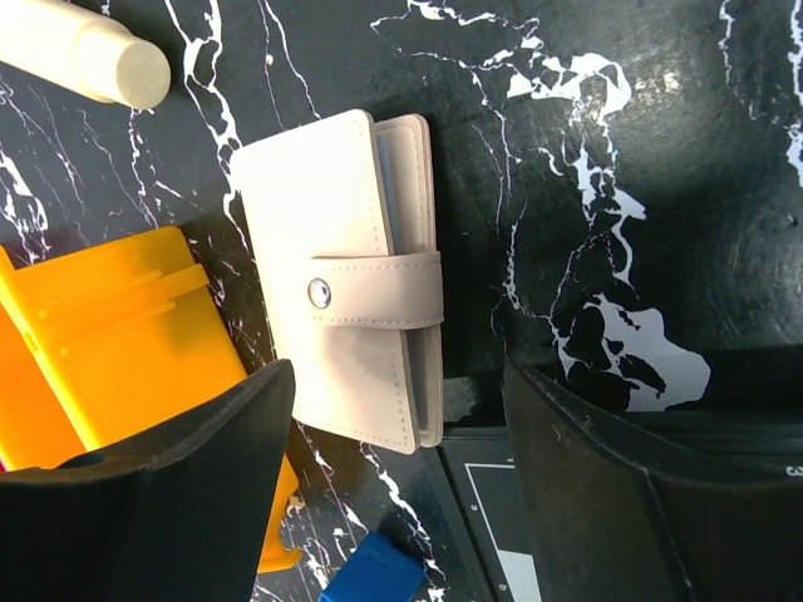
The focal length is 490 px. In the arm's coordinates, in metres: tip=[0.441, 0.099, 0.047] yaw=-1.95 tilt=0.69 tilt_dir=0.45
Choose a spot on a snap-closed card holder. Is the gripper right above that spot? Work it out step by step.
Snap-closed card holder: pixel (339, 197)
Spot straight below the gripper: (397, 371)
Offset right in the image ≈ -0.026 m
Offset up in the image ≈ 0.048 m
Image right, in the arm's axes = (cos(yaw), sin(yaw)) = (cos(-1.95), sin(-1.95)) = (-0.370, -0.929)
Image up, in the arm's axes = (-sin(yaw), cos(yaw)) = (0.929, -0.370)
Move = offset right * image right + offset up * image up = -0.026 * (-0.370, -0.929) + 0.048 * (0.929, -0.370) = (0.054, 0.006) m
Target = tip + move = (0.441, 0.099) + (0.054, 0.006) = (0.495, 0.105) m
Distance to move = sqrt(0.054^2 + 0.006^2) = 0.054 m
Lined up (within 0.02 m)? 0.054 >= 0.02, so no
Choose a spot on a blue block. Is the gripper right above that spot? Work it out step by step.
Blue block: pixel (378, 573)
Spot straight below the gripper: (397, 371)
Offset right in the image ≈ -0.020 m
Offset up in the image ≈ -0.121 m
Image right, in the arm's axes = (cos(yaw), sin(yaw)) = (cos(-1.95), sin(-1.95)) = (-0.370, -0.929)
Image up, in the arm's axes = (-sin(yaw), cos(yaw)) = (0.929, -0.370)
Move = offset right * image right + offset up * image up = -0.020 * (-0.370, -0.929) + (-0.121) * (0.929, -0.370) = (-0.105, 0.063) m
Target = tip + move = (0.441, 0.099) + (-0.105, 0.063) = (0.336, 0.162) m
Distance to move = sqrt((-0.105)^2 + 0.063^2) = 0.122 m
Lined up (within 0.02 m)? 0.122 >= 0.02, so no
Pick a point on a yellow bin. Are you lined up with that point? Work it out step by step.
Yellow bin: pixel (121, 329)
Spot straight below the gripper: (397, 371)
Offset right in the image ≈ -0.118 m
Offset up in the image ≈ -0.009 m, ignoring height (the point only appears above the landing spot because of the viewpoint)
Image right, in the arm's axes = (cos(yaw), sin(yaw)) = (cos(-1.95), sin(-1.95)) = (-0.370, -0.929)
Image up, in the arm's axes = (-sin(yaw), cos(yaw)) = (0.929, -0.370)
Move = offset right * image right + offset up * image up = -0.118 * (-0.370, -0.929) + (-0.009) * (0.929, -0.370) = (0.035, 0.113) m
Target = tip + move = (0.441, 0.099) + (0.035, 0.113) = (0.476, 0.212) m
Distance to move = sqrt(0.035^2 + 0.113^2) = 0.118 m
Lined up (within 0.02 m)? 0.118 >= 0.02, so no
